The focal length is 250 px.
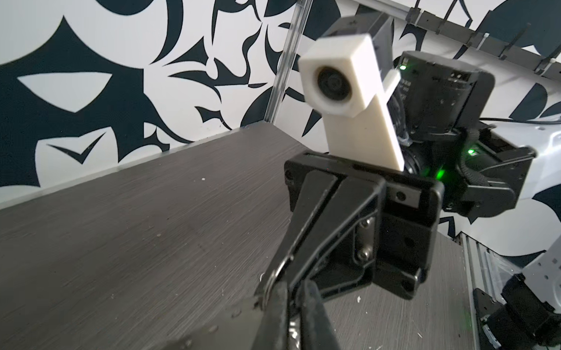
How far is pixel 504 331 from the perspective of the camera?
445 mm

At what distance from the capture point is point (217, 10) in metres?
0.539

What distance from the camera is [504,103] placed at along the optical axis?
0.578 meters

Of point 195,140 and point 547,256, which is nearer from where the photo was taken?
point 547,256

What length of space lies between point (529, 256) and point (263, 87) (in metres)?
0.914

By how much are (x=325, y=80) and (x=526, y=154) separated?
20.7 centimetres

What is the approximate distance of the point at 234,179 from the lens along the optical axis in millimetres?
599

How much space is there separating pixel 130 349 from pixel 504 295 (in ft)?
1.942

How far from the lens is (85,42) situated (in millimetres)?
386

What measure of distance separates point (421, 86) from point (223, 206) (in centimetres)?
43.0

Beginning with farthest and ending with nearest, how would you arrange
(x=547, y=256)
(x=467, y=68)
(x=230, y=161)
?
1. (x=230, y=161)
2. (x=547, y=256)
3. (x=467, y=68)

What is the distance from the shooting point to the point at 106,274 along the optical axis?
36.1cm

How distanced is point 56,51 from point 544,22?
929 mm

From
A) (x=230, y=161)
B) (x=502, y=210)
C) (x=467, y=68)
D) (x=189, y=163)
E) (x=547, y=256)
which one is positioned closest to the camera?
(x=467, y=68)

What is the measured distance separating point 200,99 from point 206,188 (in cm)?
23.5

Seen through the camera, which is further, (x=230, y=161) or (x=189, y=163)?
(x=230, y=161)

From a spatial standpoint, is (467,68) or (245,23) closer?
(467,68)

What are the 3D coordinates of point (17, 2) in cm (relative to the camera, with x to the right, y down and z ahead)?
(-32.8, -20.2, 31.1)

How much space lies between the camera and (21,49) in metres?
0.338

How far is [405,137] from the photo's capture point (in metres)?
0.191

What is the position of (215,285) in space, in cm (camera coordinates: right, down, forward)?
(-9.9, 15.6, 39.5)

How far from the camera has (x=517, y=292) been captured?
1.363 ft

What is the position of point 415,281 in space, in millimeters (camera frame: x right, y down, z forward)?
(78, 56, 141)
